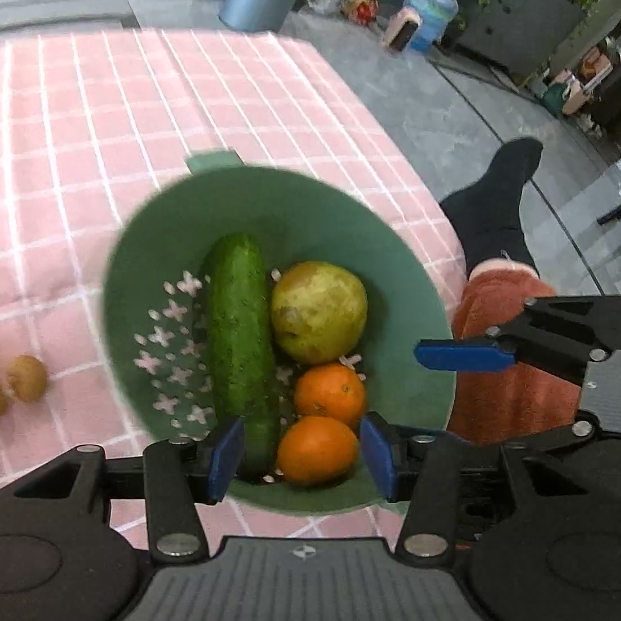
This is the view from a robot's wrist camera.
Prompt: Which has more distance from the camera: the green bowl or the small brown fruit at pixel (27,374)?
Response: green bowl

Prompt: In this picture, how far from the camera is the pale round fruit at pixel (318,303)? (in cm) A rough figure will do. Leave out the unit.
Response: 24

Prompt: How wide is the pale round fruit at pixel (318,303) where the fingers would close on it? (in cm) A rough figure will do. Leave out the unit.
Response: 6

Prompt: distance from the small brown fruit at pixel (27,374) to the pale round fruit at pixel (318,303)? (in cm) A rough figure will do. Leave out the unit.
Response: 17

